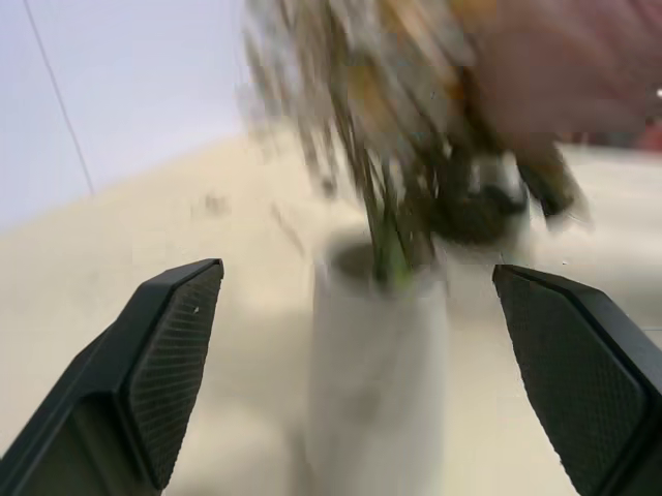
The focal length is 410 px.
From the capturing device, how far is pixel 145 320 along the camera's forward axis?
6.7 centimetres

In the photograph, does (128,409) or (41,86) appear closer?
(128,409)

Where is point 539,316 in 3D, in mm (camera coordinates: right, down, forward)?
(42, 14, 82)

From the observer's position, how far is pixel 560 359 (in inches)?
2.91

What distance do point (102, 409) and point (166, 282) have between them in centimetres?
2.6

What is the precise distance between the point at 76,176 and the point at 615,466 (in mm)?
648

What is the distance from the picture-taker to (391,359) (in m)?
0.161

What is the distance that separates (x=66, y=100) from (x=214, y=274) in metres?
0.566

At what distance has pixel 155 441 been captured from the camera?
65 mm

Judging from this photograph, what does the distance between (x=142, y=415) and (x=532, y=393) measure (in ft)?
0.243

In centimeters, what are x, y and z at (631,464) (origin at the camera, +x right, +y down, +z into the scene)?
(4.4, 3.2, 6.0)

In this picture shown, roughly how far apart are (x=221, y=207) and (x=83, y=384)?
490 millimetres

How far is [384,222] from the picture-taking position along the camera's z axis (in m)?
0.136

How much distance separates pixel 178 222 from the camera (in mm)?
498

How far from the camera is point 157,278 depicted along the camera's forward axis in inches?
3.18

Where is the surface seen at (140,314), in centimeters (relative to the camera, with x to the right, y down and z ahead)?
(-3.2, 1.1, 6.9)

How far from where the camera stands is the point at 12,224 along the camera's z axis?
50.8 cm

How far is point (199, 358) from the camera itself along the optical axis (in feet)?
0.284
